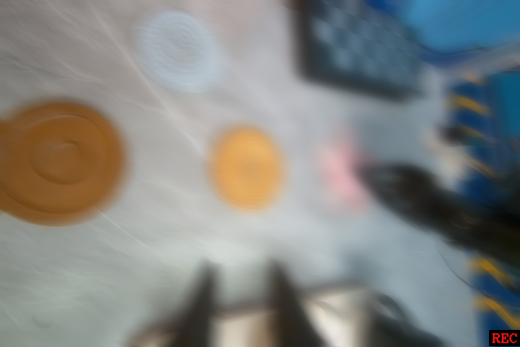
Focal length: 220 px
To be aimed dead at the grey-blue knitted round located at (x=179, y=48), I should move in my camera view up.
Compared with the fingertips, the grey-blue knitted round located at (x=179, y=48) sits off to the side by 8.0cm left.
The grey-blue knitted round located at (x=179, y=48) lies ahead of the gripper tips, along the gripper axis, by 24.2cm.
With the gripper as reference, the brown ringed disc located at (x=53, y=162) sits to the left.
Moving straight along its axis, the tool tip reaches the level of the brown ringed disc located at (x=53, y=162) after 12.2cm.
